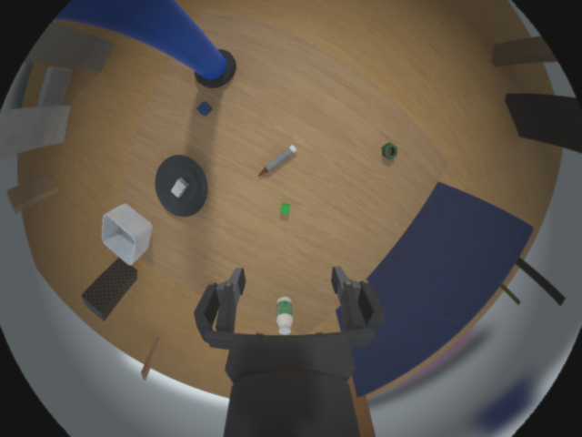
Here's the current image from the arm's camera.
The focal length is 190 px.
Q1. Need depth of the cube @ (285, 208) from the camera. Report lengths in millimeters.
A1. 407

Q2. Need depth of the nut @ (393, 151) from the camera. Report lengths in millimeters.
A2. 373

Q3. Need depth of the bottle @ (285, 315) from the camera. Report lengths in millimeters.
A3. 464

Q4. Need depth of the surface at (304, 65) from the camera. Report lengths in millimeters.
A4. 307

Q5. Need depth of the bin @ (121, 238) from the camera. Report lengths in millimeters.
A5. 420

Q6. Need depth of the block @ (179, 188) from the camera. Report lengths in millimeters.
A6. 376

